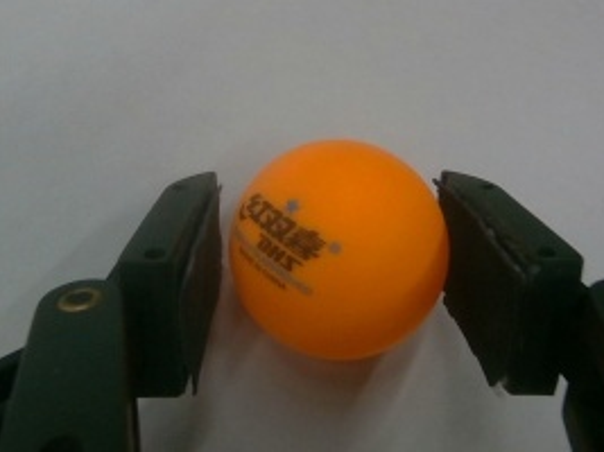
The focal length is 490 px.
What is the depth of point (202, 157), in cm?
12.2
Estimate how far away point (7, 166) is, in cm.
11.3
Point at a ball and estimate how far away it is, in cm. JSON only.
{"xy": [338, 249], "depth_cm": 6.6}
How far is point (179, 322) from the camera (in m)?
0.067
